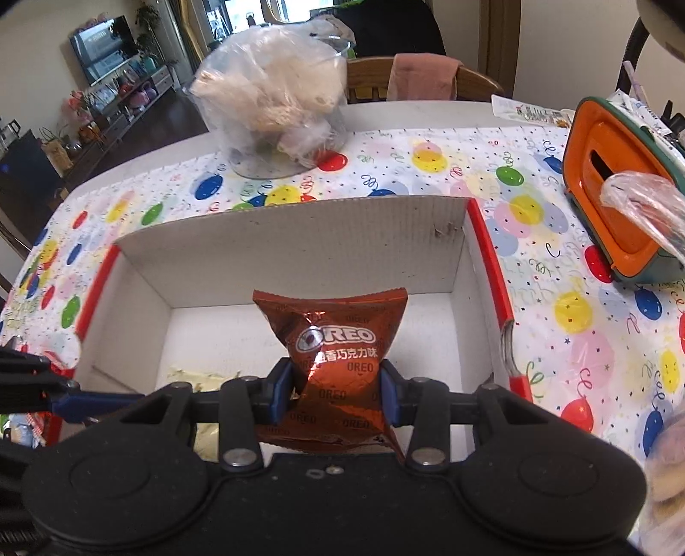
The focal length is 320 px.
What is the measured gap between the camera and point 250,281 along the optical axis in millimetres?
262

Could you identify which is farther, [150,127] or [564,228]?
[150,127]

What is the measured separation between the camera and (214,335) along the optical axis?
0.278m

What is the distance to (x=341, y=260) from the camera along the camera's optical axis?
0.780 feet

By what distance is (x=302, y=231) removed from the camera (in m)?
0.217

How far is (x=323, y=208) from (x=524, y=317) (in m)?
0.189

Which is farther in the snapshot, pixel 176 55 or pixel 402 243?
pixel 176 55

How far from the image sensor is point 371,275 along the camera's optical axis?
250mm

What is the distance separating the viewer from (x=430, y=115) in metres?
0.448

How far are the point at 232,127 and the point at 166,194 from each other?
156 millimetres

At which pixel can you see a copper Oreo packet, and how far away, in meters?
[336,347], 0.134 meters

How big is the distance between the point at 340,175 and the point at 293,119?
0.093m

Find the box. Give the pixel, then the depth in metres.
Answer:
[300, 240], 0.223 metres

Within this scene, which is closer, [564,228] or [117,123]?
[564,228]

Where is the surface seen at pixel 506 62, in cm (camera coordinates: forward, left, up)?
(144.4, -110.1, 148.3)

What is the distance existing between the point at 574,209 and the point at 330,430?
1.229 feet

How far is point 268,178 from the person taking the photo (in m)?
0.399

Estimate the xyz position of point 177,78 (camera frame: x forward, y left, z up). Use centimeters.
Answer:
(325.7, 217.9, 292.4)

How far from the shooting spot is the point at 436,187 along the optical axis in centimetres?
34.5
